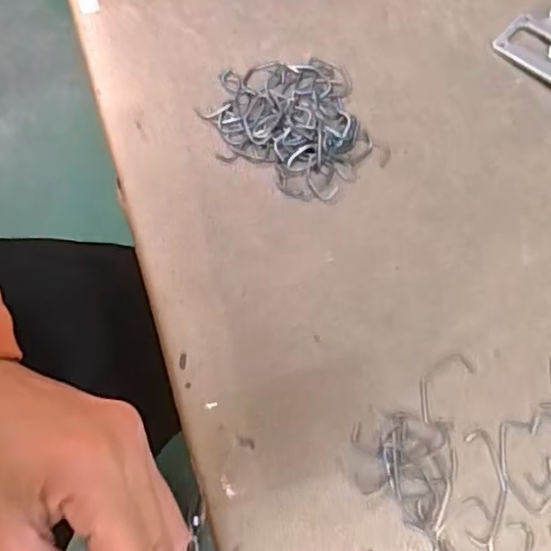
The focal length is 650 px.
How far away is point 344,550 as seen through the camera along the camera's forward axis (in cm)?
30.8

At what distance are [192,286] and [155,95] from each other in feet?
0.364

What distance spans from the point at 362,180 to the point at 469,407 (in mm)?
125

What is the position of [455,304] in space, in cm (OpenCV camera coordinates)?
(9.1, 1.3, 33.8)

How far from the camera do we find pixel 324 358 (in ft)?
1.067

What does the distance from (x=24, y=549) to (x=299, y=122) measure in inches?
9.25

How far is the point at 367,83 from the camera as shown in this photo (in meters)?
0.368

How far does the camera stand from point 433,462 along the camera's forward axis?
0.318 meters

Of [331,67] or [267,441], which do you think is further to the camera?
[331,67]

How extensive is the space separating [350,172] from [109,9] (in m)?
0.166

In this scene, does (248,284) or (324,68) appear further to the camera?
(324,68)

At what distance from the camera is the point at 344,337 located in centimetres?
32.9

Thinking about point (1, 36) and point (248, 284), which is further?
point (1, 36)

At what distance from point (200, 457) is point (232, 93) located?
19.0cm

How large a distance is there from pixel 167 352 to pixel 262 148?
0.118m

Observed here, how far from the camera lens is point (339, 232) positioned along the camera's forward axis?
0.343 m

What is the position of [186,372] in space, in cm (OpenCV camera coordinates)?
(-4.2, 4.5, 31.6)

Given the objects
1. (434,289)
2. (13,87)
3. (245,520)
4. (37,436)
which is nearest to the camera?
(37,436)

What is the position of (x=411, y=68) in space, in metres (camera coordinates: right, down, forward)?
(0.079, -0.121, 0.374)

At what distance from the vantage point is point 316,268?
13.16 inches

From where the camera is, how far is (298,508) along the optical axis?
310mm

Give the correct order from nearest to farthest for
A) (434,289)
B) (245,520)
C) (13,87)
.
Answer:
(245,520)
(434,289)
(13,87)

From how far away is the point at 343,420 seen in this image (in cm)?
32.0
